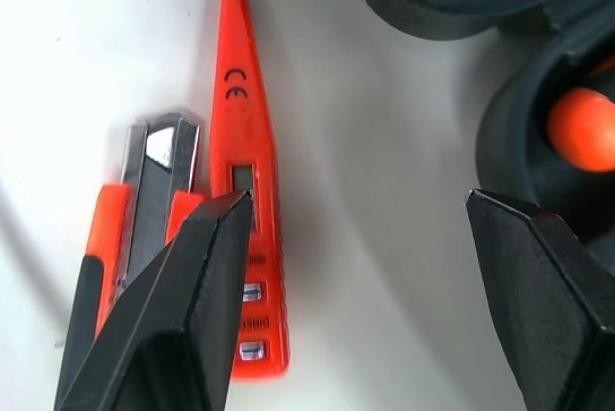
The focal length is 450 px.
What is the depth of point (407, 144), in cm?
12.6
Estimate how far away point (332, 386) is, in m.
0.127
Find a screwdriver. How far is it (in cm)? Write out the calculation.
Position in the image: (243, 163)
Opposite edges: (209, 149), (273, 145)
Span in pixels = sqrt((273 - 209)^2 + (149 - 145)^2) = 64 px
Actual span ≈ 1.7 cm
Distance from the camera = focal length * actual span / span in pixels = 450 * 1.7 / 64 = 12.0 cm
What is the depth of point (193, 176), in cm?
12.5
